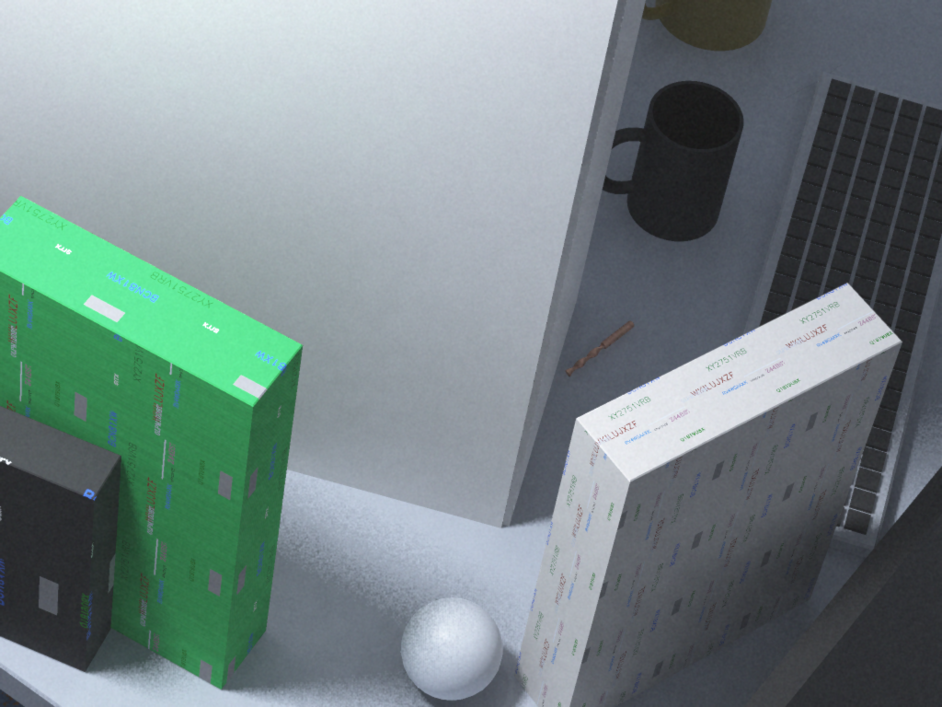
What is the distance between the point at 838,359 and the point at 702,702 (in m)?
0.30

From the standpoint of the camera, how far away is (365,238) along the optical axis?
2057 mm

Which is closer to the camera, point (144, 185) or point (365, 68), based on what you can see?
point (365, 68)

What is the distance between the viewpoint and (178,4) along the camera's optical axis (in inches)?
76.32

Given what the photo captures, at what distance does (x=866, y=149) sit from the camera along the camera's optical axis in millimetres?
2491

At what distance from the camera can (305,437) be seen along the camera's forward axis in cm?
222.8

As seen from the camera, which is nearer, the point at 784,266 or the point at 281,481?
the point at 281,481

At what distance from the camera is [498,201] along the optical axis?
2.00 meters

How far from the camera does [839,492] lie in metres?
2.14

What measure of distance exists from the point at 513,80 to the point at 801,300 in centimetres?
53.6

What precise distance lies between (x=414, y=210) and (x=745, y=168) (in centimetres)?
52.4

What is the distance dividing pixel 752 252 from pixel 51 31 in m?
0.66

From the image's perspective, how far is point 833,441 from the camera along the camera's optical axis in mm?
2072

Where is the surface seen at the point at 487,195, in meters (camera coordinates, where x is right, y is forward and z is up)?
(0.010, 1.999, 0.096)

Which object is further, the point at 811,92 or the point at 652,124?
the point at 811,92

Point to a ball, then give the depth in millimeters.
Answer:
[452, 648], 2113 millimeters

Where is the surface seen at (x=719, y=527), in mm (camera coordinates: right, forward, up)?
(157, 2062, -110)

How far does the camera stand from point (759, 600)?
7.187ft
